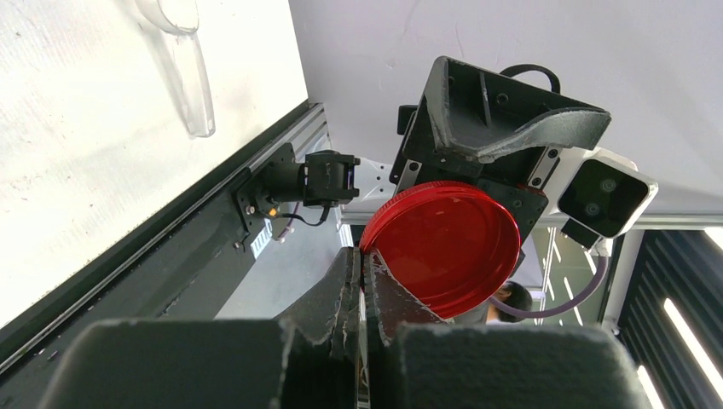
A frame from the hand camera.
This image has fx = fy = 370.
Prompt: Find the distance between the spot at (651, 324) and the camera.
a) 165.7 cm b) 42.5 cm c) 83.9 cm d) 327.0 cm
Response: d

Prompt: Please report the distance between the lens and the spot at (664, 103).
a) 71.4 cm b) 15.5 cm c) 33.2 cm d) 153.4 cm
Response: a

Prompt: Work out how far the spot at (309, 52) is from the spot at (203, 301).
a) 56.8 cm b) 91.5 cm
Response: a

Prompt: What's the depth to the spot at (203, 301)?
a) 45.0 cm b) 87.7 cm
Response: a

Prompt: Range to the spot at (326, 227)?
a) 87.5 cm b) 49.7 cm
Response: a

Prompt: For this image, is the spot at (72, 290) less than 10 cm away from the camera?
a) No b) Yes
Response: a

